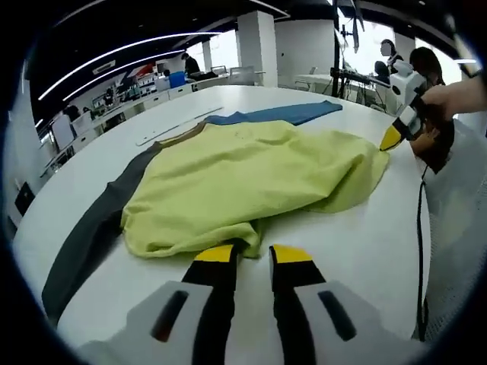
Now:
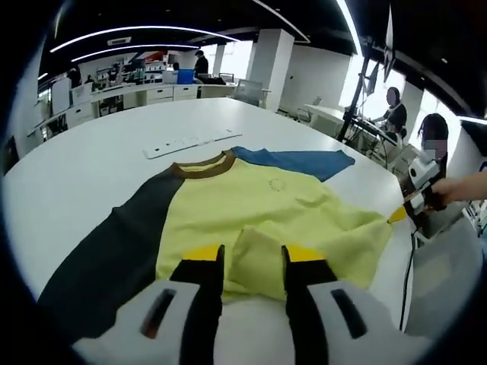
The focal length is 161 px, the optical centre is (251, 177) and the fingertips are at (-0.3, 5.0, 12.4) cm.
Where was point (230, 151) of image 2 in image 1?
[203, 121]
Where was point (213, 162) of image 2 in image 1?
[187, 131]
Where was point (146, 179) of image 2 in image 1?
[133, 157]
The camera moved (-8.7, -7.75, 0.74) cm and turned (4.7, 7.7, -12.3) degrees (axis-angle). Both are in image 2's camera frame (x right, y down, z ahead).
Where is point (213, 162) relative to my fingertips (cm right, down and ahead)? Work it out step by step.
Match in image 1: (187, 131)
Lens distortion: too large to triangulate
Depth by eye ~ 31.1 cm
Right of the camera ~ -7.5 cm
Down from the camera ~ -3.1 cm
Offset = (right, down, depth) - fingertips = (-7.5, -3.1, 31.1) - (-0.3, 5.0, 12.4) = (-7.2, -8.1, 18.7) cm
Between the fingers? no
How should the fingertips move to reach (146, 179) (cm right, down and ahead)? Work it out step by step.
Match in image 1: (133, 157)
Lens distortion: too large to triangulate
Depth by eye ~ 23.9 cm
Right of the camera ~ -18.4 cm
Down from the camera ~ 0.3 cm
Offset = (right, down, depth) - fingertips = (-18.4, 0.3, 23.9) - (-0.3, 5.0, 12.4) = (-18.1, -4.7, 11.5) cm
Between the fingers? no
